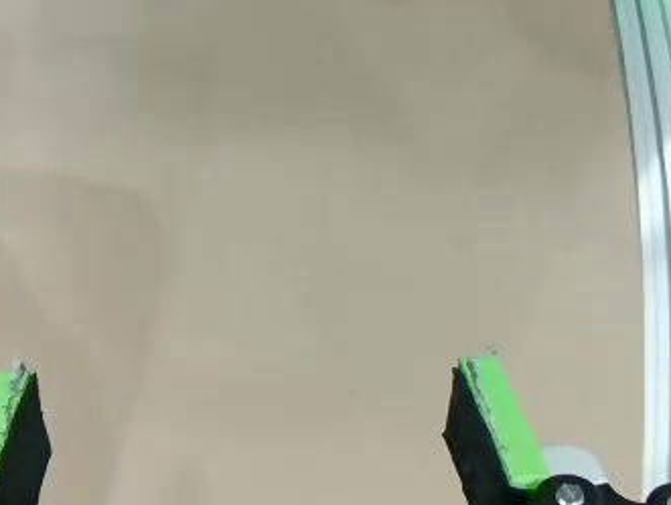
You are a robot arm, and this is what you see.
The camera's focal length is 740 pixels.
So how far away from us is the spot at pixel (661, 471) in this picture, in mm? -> About 494 millimetres from the camera.
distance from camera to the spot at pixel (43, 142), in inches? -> The spot at pixel (43, 142) sits about 16.7 inches away.
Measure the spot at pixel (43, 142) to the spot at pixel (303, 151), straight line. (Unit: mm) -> Roughly 161 millimetres.
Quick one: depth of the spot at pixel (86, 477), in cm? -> Looks like 33.7 centimetres.
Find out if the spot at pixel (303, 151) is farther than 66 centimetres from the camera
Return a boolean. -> false
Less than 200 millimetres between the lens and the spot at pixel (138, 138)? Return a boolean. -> false
